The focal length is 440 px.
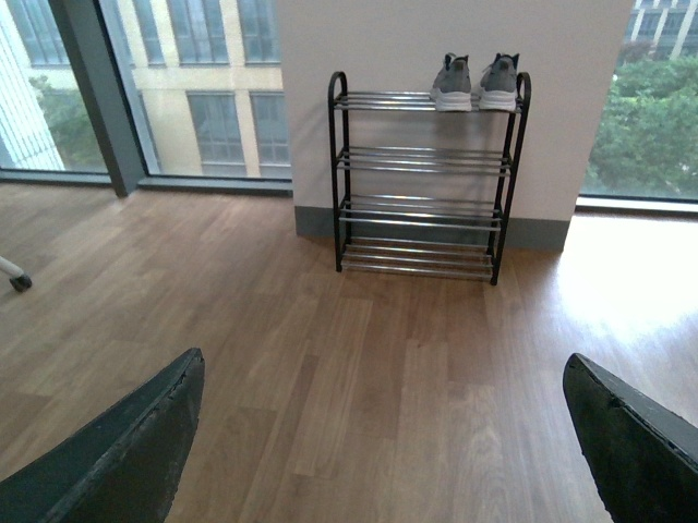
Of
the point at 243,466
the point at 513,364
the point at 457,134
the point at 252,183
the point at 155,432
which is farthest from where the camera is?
the point at 252,183

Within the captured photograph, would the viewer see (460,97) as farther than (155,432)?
Yes

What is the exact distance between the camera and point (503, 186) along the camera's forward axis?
129.4 centimetres

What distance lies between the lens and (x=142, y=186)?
1906 millimetres

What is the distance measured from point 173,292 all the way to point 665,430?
1292 mm

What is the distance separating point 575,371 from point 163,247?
151.7 centimetres

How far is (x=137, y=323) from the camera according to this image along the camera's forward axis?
1.129m

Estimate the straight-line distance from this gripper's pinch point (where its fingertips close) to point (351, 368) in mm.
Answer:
899

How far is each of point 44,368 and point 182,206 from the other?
2.878 ft

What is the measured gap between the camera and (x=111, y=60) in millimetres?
1743

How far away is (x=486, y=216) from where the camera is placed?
1380mm

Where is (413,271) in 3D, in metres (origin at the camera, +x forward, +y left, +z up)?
(1.295, -0.192, -0.015)

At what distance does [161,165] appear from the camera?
1987mm

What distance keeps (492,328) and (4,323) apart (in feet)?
4.199

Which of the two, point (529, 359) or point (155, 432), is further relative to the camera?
point (529, 359)

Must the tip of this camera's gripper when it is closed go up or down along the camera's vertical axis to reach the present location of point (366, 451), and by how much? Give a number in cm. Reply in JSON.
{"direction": "down", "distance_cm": 32.2}

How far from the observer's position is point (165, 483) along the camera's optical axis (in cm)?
8.3

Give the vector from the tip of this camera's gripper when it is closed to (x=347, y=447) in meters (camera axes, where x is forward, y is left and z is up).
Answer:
(0.712, 0.012, -0.317)

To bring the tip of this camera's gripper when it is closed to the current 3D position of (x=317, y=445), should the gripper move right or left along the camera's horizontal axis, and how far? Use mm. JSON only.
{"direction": "left", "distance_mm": 67}

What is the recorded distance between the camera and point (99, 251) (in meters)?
1.449

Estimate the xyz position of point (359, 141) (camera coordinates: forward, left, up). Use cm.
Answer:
(131.4, -3.0, 38.1)

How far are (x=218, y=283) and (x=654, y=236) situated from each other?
1441mm

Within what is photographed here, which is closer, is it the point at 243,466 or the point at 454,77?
the point at 243,466

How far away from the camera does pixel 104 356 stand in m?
1.032

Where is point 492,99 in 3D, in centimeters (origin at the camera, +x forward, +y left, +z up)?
(102.0, -33.8, 39.5)

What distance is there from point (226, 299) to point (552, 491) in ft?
2.899

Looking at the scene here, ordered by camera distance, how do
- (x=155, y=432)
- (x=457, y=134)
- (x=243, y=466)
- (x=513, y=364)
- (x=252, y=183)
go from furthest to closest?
(x=252, y=183)
(x=457, y=134)
(x=513, y=364)
(x=243, y=466)
(x=155, y=432)
